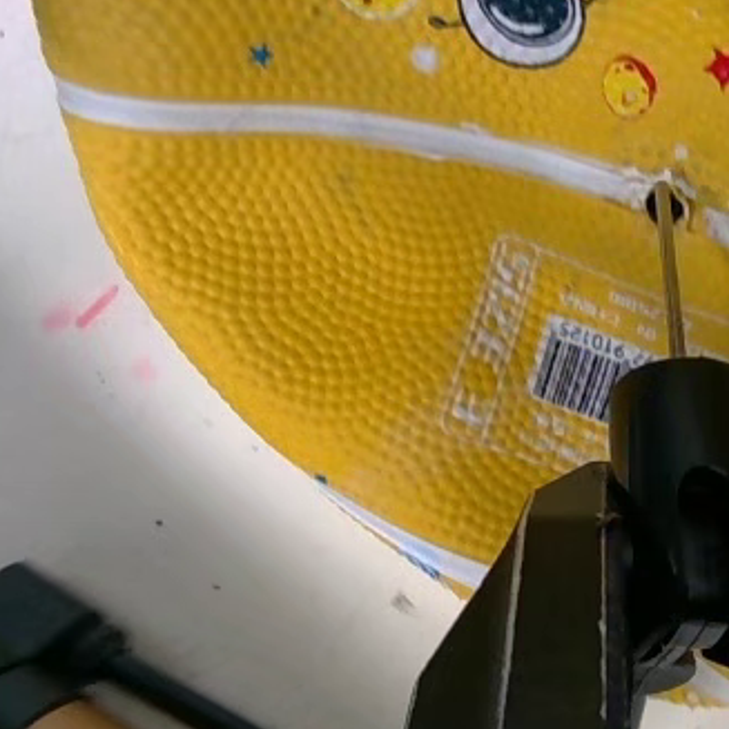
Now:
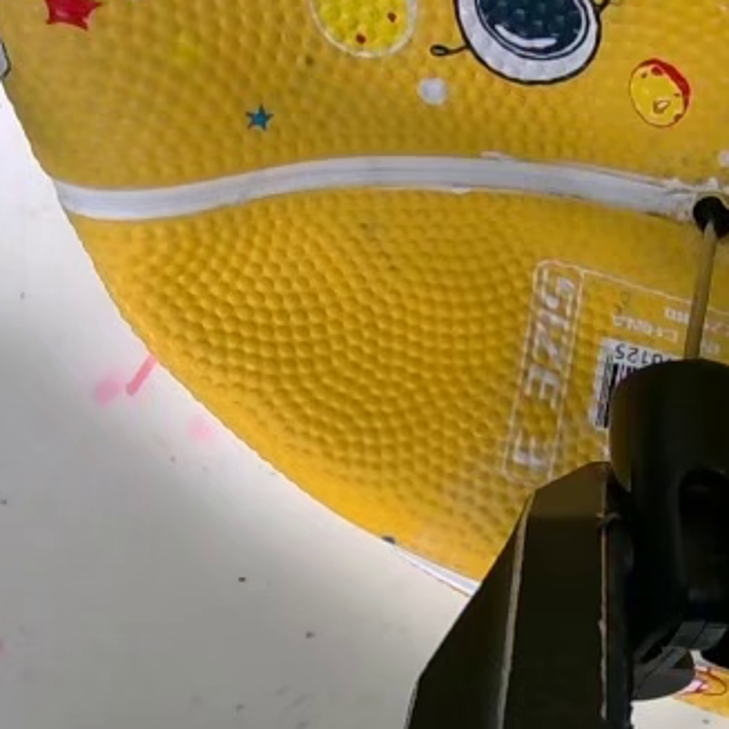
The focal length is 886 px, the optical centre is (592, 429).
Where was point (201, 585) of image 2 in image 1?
[116, 523]
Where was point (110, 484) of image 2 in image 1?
[41, 412]
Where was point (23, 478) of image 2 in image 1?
out of view
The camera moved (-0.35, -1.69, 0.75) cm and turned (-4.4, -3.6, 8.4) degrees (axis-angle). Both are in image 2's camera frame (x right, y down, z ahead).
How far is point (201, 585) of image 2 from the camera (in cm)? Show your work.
Same point in image 1: (116, 523)
Lens distortion: small
Corrected for the turn = (116, 523) rotated by (4.4, 3.6, -8.4) degrees = (202, 515)
Disparity in y = 515 - 585 = -70 px
Pixels from centre = 515 - 429 = 86 px
Depth = (focal length · move down - pixels from centre · move ahead) / disparity = (886 · (-1.69) - 86 · 0.75) / (-70) = (-1497.34 - 64.5) / (-70) = -1561.84 / (-70) = 22.3 cm
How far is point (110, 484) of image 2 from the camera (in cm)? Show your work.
Same point in image 1: (41, 412)
Lens distortion: small
Corrected for the turn = (41, 412) rotated by (4.4, 3.6, -8.4) degrees = (113, 420)
Disparity in y = 420 - 484 = -64 px
Pixels from centre = 420 - 429 = -9 px
Depth = (focal length · move down - pixels from centre · move ahead) / disparity = (886 · (-1.69) - (-9) · 0.75) / (-64) = (-1497.34 - (-6.75)) / (-64) = -1490.59 / (-64) = 23.3 cm
